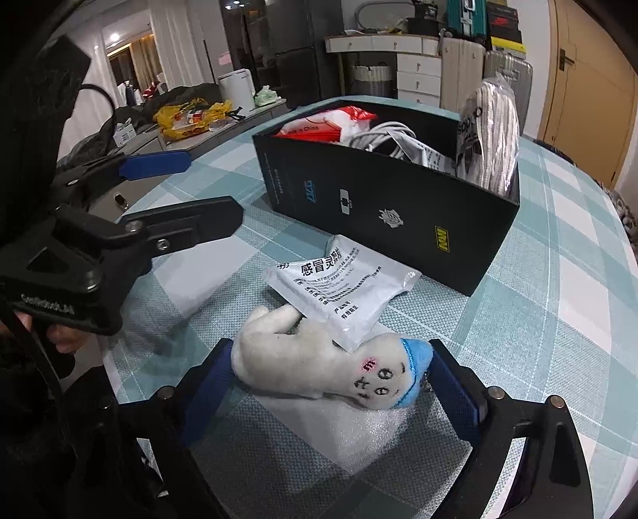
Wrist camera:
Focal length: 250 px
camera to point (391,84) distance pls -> It's 1.511 m away.
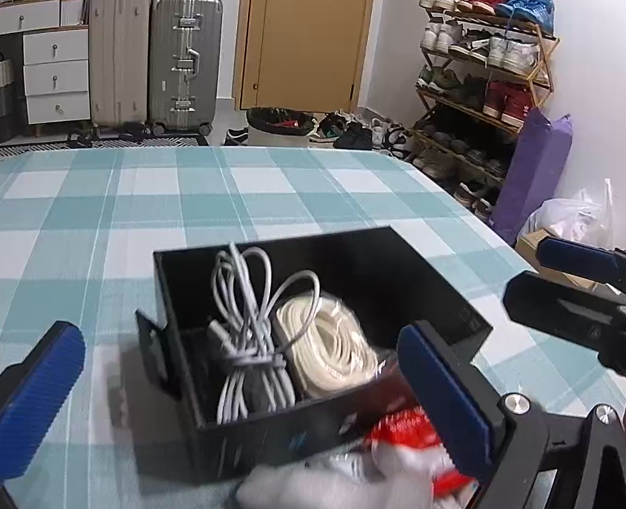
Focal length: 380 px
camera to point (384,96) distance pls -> It's 2.401 m away.
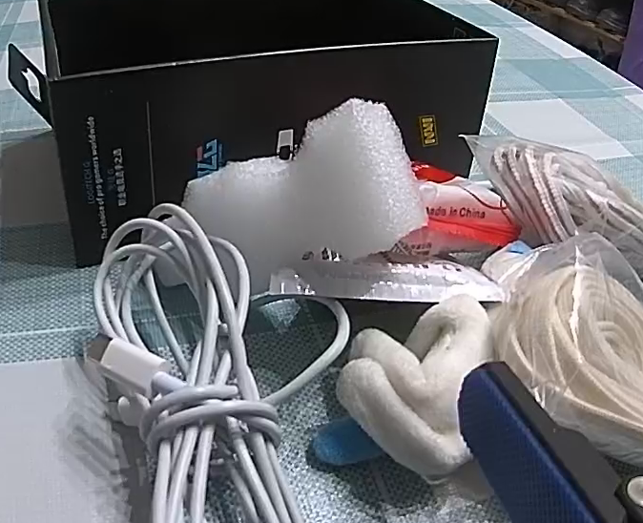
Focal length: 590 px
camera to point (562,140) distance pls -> It's 0.327 m away.
